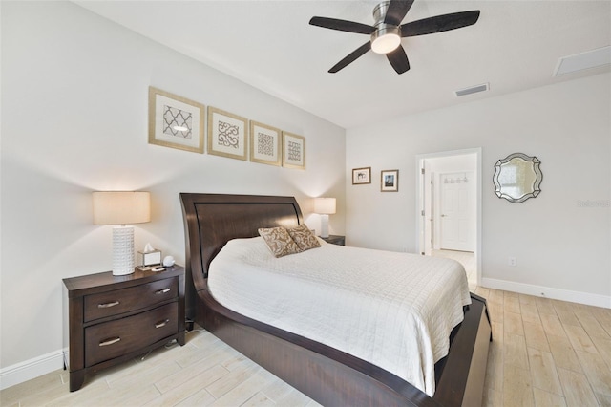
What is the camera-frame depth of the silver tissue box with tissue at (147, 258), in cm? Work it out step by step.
Edge pixels: (149, 242), (149, 269)
Physical span across the line of sight ≈ 24.1 cm
Apparent span = 269 − 242 = 27 px
Focal length ≈ 250 px
Distance from the camera = focal length × physical span / apparent span = 250 × 24.1 / 27 = 223.1 cm
